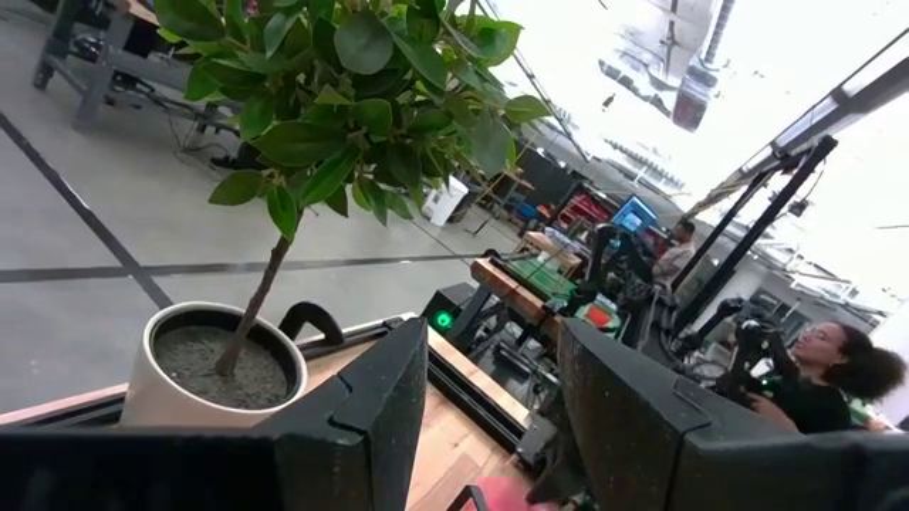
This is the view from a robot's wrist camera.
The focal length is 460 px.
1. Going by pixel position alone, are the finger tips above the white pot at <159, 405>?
yes
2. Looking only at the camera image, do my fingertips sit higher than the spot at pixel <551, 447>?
yes
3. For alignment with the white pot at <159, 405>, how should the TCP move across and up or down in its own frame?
left 0.225 m, then down 0.155 m
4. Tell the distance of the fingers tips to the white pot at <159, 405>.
about 0.324 m
